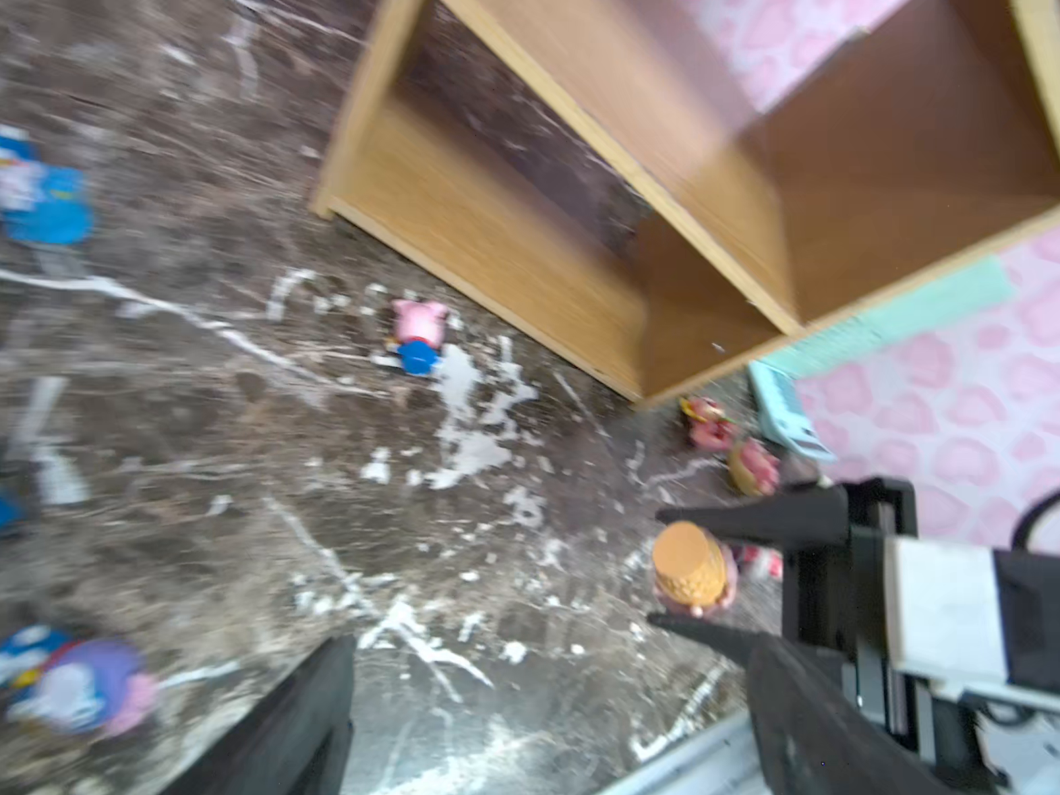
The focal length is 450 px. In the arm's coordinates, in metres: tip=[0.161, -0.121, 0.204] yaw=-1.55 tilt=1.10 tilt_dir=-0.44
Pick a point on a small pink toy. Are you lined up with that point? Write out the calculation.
Small pink toy: at (417, 330)
Where the gripper would land if it went straight down: (297, 651)
Error right in the picture ≈ 0.026 m
Error up in the picture ≈ 0.179 m
Picture right, in the arm's axes = (cos(yaw), sin(yaw)) = (cos(-1.55), sin(-1.55)) = (0.021, -1.000)
Picture up, in the arm's axes = (-sin(yaw), cos(yaw)) = (1.000, 0.021)
Move = error right × picture right + error up × picture up = 0.026 × (0.021, -1.000) + 0.179 × (1.000, 0.021) = (0.180, -0.022) m
New position = tip + move = (0.161, -0.121) + (0.180, -0.022) = (0.341, -0.143) m
Length of the move = √(0.180² + (-0.022)²) = 0.181 m
Lined up (within 0.02 m)? 0.181 ≥ 0.02, so no
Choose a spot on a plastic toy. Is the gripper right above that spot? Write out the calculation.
Plastic toy: at (714, 431)
Where the gripper would land if it went straight down: (297, 651)
Error right in the picture ≈ 0.352 m
Error up in the picture ≈ 0.192 m
Picture right, in the arm's axes = (cos(yaw), sin(yaw)) = (cos(-1.55), sin(-1.55)) = (0.021, -1.000)
Picture up, in the arm's axes = (-sin(yaw), cos(yaw)) = (1.000, 0.021)
Move = error right × picture right + error up × picture up = 0.352 × (0.021, -1.000) + 0.192 × (1.000, 0.021) = (0.199, -0.348) m
New position = tip + move = (0.161, -0.121) + (0.199, -0.348) = (0.360, -0.469) m
Length of the move = √(0.199² + (-0.348)²) = 0.401 m
Lined up (within 0.02 m)? 0.401 ≥ 0.02, so no
